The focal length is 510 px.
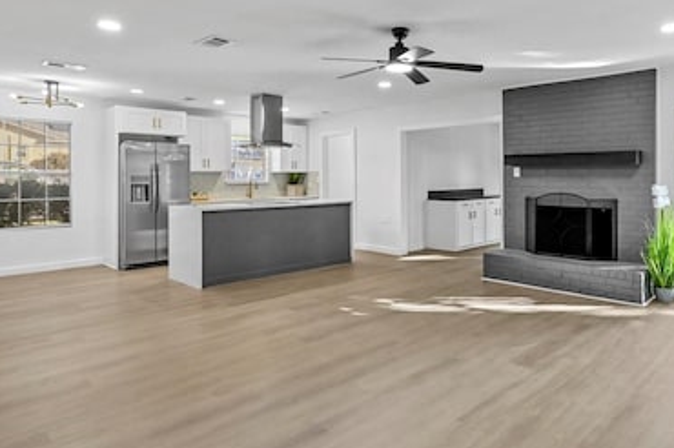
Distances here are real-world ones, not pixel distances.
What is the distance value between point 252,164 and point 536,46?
20.0 feet

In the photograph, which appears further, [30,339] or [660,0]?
[30,339]

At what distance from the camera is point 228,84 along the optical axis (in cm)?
637

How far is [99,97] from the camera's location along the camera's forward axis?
755cm

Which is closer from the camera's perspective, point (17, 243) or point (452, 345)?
point (452, 345)

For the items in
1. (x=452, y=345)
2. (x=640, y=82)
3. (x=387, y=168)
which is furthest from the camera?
(x=387, y=168)

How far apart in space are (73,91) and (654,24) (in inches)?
275

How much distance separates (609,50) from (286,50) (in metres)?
2.99

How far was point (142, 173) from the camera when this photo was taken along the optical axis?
25.2ft

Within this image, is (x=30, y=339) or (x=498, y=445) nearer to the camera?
(x=498, y=445)

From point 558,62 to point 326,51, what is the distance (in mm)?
2387

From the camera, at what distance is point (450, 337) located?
4.10 meters

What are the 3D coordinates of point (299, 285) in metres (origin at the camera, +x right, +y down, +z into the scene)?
(-0.42, 0.71, 6.24)

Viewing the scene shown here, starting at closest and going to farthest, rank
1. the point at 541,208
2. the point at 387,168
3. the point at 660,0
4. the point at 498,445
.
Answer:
the point at 498,445 → the point at 660,0 → the point at 541,208 → the point at 387,168

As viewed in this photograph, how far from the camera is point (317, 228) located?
736cm

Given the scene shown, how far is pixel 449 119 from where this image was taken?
745 centimetres

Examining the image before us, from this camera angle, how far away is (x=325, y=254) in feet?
24.4

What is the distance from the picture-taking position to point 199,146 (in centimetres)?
854

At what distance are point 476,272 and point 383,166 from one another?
9.14 feet

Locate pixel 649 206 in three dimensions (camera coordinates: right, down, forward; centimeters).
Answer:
(343, -19, 530)

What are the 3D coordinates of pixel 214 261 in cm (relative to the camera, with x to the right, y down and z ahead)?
(-146, 42, 633)

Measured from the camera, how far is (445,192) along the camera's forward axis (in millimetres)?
9001

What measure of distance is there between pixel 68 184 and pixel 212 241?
2.86 metres
